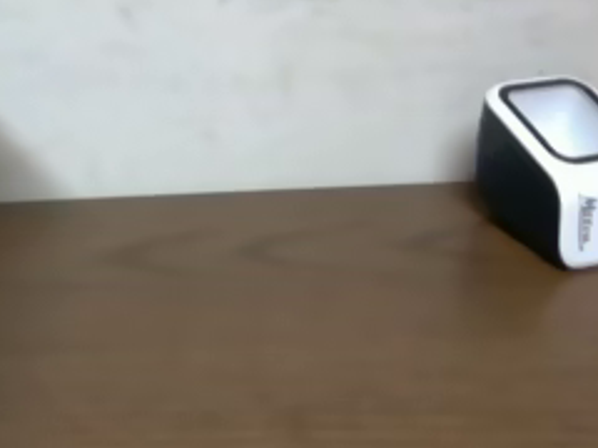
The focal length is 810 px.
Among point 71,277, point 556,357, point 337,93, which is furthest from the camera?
point 337,93

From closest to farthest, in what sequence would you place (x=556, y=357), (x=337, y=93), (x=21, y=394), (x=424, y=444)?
(x=424, y=444) → (x=21, y=394) → (x=556, y=357) → (x=337, y=93)

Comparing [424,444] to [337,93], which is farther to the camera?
[337,93]

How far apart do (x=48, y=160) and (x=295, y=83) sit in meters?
0.19

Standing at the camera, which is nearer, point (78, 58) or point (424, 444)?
point (424, 444)

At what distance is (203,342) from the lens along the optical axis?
440 mm

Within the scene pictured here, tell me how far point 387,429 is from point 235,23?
0.33 m

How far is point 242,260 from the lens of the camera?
1.733 feet

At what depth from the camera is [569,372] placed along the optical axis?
1.387ft

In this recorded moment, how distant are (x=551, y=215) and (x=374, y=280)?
4.53 inches

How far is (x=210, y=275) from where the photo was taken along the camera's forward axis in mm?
510

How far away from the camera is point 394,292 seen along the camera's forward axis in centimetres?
49.3

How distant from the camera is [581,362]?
1.411ft

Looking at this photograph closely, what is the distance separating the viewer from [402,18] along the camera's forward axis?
603 millimetres

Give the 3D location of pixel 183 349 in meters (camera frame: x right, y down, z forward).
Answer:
(-0.063, 0.069, 0.432)

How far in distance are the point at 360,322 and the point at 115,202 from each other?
9.40 inches

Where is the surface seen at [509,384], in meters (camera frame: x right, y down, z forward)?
(0.105, 0.082, 0.410)

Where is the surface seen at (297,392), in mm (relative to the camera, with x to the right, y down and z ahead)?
(-1, 85, 401)

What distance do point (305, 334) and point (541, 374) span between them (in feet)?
0.41

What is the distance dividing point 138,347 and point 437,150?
0.32 metres

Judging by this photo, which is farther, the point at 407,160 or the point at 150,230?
the point at 407,160

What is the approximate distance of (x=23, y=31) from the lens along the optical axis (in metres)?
0.57

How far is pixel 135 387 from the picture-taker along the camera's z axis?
0.40 metres
